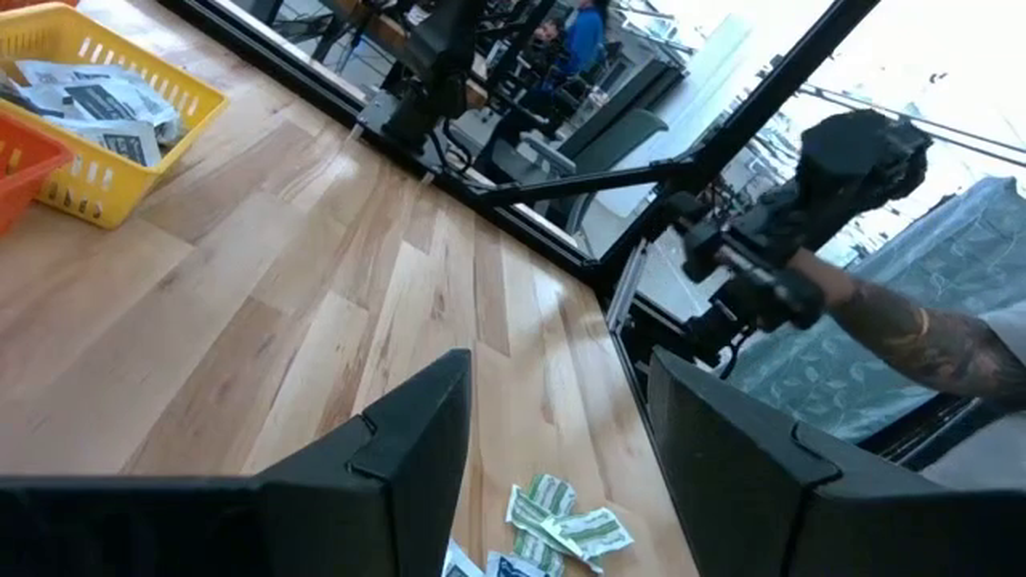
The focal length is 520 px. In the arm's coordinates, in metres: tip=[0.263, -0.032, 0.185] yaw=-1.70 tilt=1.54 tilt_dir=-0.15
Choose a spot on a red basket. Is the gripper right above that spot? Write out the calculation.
Red basket: at (34, 154)
Where the gripper would land: below the image
Offset right in the image ~ -0.214 m
Offset up in the image ~ 0.164 m
Image right, in the arm's axes = (cos(yaw), sin(yaw)) = (cos(-1.70), sin(-1.70)) = (-0.129, -0.992)
Image up, in the arm's axes = (-sin(yaw), cos(yaw)) = (0.992, -0.129)
Move = offset right * image right + offset up * image up = -0.214 * (-0.129, -0.992) + 0.164 * (0.992, -0.129) = (0.190, 0.191) m
Target = tip + move = (0.263, -0.032) + (0.190, 0.191) = (0.453, 0.159) m
Distance to move = sqrt(0.190**2 + 0.191**2) = 0.269 m
Lined up (within 0.02 m)? 0.269 >= 0.02, so no
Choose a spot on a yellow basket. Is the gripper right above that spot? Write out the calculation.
Yellow basket: at (93, 189)
Where the gripper would land: below the image
Offset right in the image ~ -0.202 m
Offset up in the image ~ 0.195 m
Image right, in the arm's axes = (cos(yaw), sin(yaw)) = (cos(-1.70), sin(-1.70)) = (-0.129, -0.992)
Image up, in the arm's axes = (-sin(yaw), cos(yaw)) = (0.992, -0.129)
Move = offset right * image right + offset up * image up = -0.202 * (-0.129, -0.992) + 0.195 * (0.992, -0.129) = (0.219, 0.175) m
Target = tip + move = (0.263, -0.032) + (0.219, 0.175) = (0.482, 0.143) m
Distance to move = sqrt(0.219**2 + 0.175**2) = 0.280 m
Lined up (within 0.02 m)? 0.280 >= 0.02, so no
